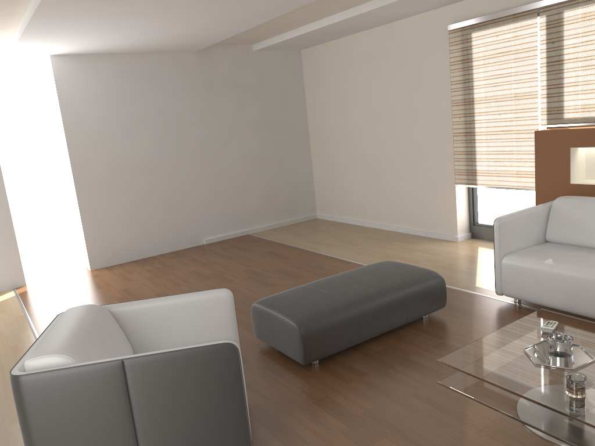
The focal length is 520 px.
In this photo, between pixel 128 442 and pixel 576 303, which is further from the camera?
pixel 576 303

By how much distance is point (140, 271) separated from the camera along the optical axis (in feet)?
19.5

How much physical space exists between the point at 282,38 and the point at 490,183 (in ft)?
10.3

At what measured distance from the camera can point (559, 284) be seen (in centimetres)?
347

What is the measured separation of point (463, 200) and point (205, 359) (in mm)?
4374

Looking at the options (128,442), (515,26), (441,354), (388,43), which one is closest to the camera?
(128,442)

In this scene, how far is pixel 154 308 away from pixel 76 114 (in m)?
4.04

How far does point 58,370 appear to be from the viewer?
6.66ft

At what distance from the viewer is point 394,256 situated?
216 inches

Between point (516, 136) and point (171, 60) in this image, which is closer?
point (516, 136)

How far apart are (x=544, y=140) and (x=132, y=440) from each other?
416 cm

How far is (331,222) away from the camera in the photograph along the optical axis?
7546 millimetres

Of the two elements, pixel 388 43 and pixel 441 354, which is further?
pixel 388 43

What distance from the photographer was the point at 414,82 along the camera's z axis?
587cm

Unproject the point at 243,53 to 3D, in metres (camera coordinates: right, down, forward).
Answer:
(-0.74, -2.31, 7.03)

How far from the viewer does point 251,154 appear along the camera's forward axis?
726 cm

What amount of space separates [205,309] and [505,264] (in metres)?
2.28

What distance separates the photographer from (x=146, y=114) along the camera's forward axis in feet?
21.0

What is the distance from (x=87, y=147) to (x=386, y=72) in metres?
3.66

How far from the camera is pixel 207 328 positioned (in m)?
2.82

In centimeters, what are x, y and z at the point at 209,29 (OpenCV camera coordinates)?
(-90, -197, 526)

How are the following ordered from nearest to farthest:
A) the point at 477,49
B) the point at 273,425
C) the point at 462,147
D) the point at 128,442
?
the point at 128,442 → the point at 273,425 → the point at 477,49 → the point at 462,147

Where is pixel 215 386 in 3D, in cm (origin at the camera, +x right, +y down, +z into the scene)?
(-34, 68, 214)
